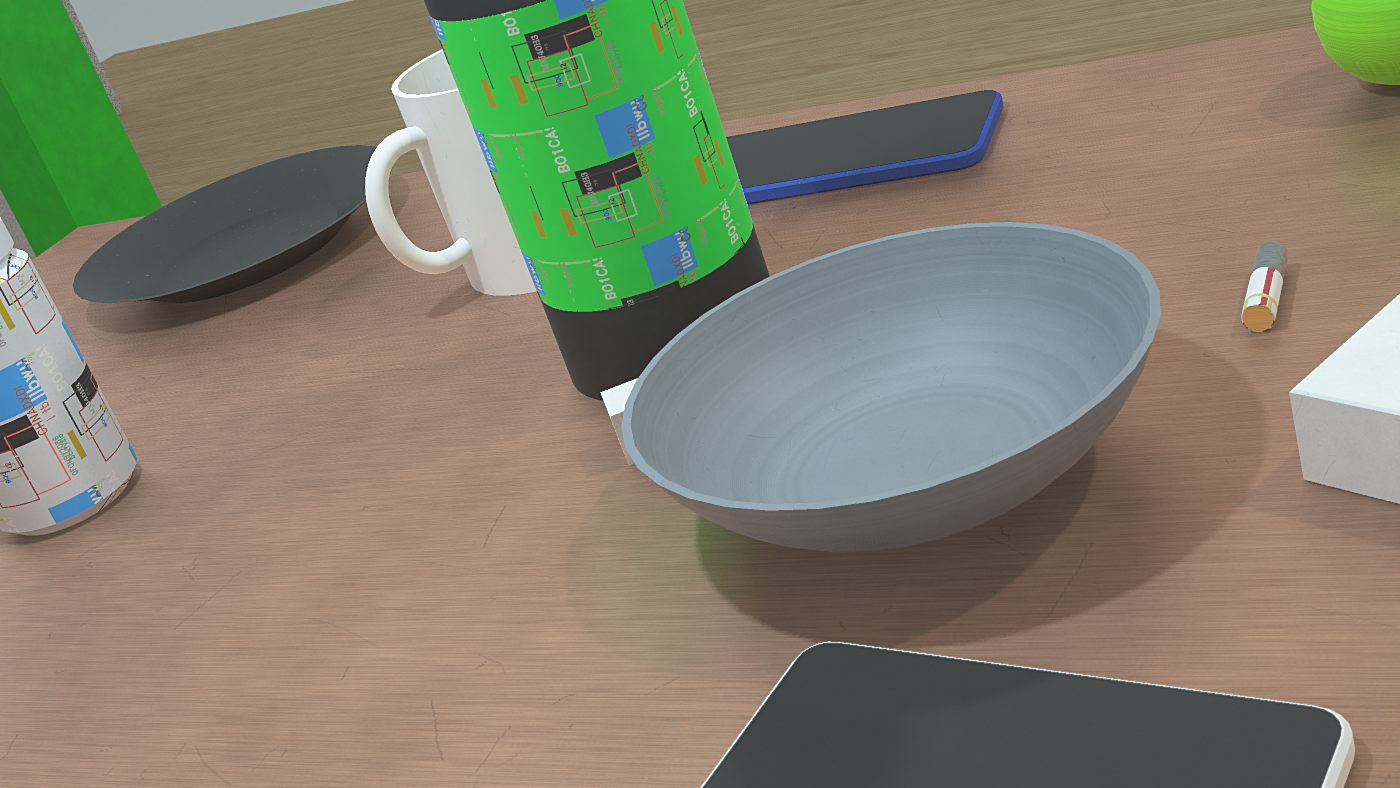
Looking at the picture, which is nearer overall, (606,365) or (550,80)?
(550,80)

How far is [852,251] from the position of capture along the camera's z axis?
590 millimetres

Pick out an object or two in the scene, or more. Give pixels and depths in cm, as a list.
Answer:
- battery [1264, 287]: 55.0 cm
- bowl [896, 385]: 57.7 cm

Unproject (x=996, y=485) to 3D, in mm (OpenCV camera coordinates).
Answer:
(79, 24, 451)

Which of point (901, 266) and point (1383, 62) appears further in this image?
point (1383, 62)

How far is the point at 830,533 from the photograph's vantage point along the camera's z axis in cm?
46.2

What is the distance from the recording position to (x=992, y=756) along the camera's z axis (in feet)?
1.32

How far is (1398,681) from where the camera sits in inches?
15.52

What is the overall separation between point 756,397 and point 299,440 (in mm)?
228

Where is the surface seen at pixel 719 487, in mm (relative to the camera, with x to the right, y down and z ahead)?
(6, 30, 533)

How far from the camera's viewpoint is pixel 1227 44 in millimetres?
771

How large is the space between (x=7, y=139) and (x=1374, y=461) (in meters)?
2.79

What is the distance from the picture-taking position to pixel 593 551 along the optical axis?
1.820ft

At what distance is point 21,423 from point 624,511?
26.6 centimetres

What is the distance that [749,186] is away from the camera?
776 mm

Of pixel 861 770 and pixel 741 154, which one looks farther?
pixel 741 154

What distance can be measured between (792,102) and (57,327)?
3022mm

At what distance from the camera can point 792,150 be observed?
2.625ft
